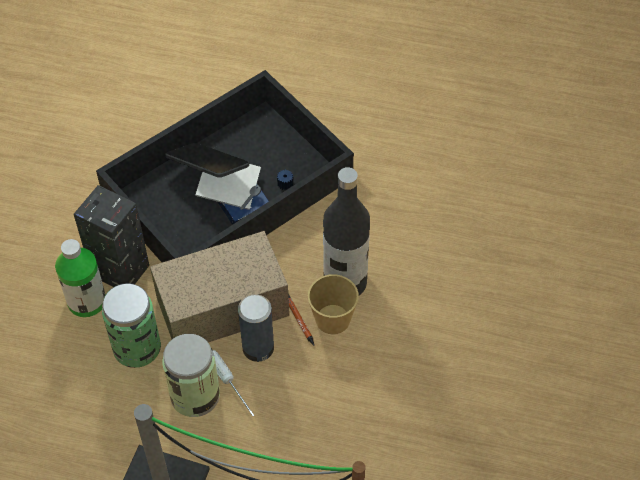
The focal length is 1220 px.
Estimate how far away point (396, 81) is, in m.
2.38
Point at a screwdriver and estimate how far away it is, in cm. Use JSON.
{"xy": [226, 375], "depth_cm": 199.0}
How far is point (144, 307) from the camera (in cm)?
191.8
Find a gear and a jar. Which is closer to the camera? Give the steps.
Gear: pixel (285, 179), depth ≈ 221.2 cm
Jar: pixel (131, 325), depth ≈ 191.2 cm
Comparison: 191.2 < 221.2
Closer to the camera: jar
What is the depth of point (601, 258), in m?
2.14
